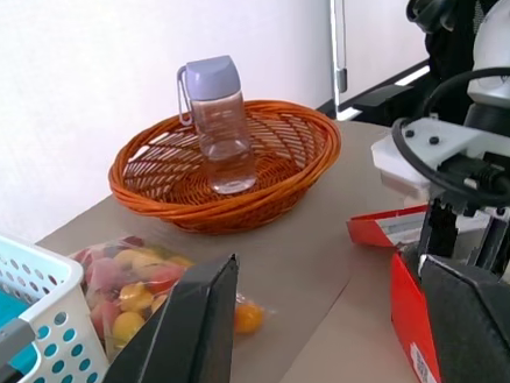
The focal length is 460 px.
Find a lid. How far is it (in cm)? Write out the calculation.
Location: (213, 78)
Edges: (187, 83), (237, 74)
Size in pixels = √((237 − 187)² + (83 − 74)²) = 51 px
True size ≈ 4.8 cm
Distance from the camera = focal length × true size ÷ size in pixels = 460 × 4.8 ÷ 51 = 43.3 cm
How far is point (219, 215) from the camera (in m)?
0.434
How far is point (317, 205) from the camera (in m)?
0.512
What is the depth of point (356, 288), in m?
0.393
